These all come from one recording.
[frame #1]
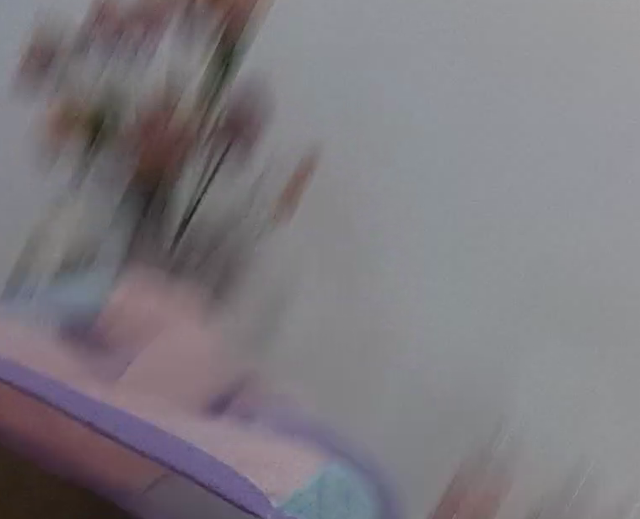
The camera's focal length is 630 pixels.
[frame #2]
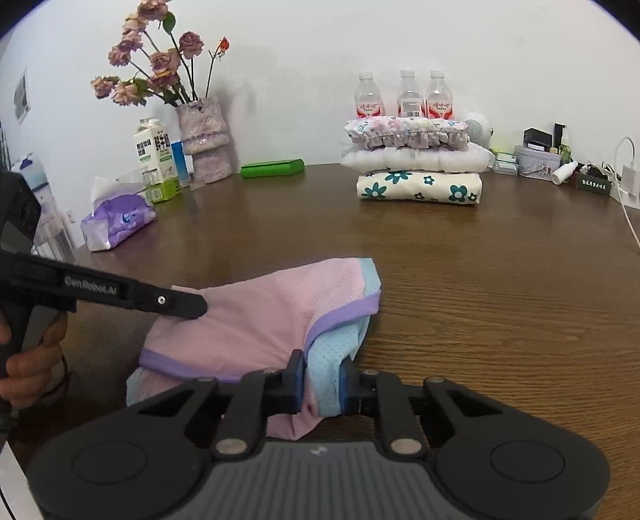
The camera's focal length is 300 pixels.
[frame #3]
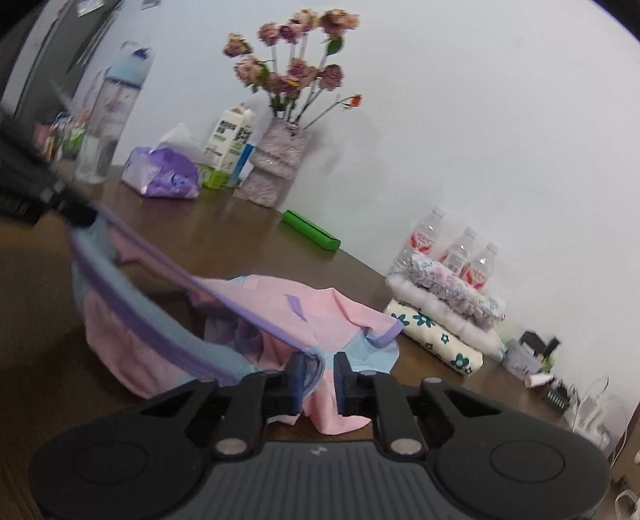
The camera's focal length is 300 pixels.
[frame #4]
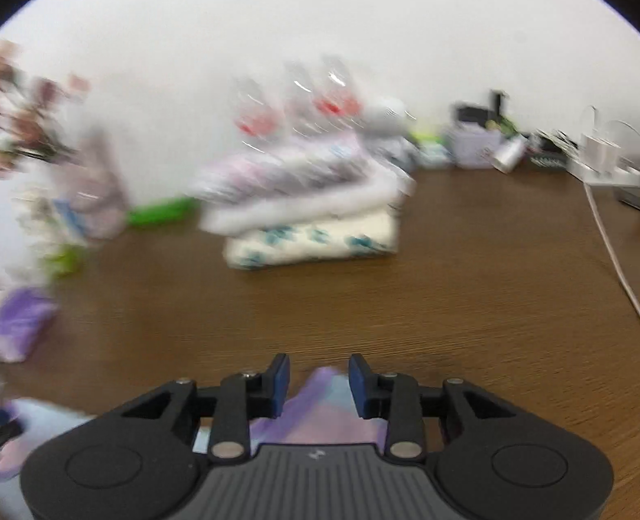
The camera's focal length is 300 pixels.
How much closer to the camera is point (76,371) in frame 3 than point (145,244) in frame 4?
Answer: 35.0 centimeters
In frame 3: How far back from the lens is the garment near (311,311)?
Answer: 35.0 centimeters
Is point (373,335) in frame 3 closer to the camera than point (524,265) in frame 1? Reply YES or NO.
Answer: YES
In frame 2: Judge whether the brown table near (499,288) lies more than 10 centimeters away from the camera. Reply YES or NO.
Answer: YES
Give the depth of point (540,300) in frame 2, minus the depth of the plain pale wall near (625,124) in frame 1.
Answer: -47.2 centimeters
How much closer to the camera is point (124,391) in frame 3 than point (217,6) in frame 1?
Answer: 76.2 centimeters
